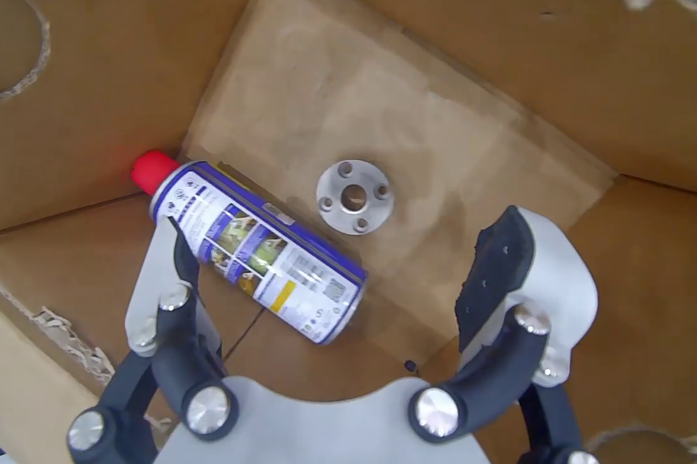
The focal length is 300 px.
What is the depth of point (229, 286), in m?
0.23
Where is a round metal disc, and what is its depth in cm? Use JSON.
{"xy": [355, 196], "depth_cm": 22.4}
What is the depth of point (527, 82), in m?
0.16
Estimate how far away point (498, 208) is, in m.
0.22
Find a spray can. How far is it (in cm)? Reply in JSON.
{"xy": [258, 245], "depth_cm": 20.3}
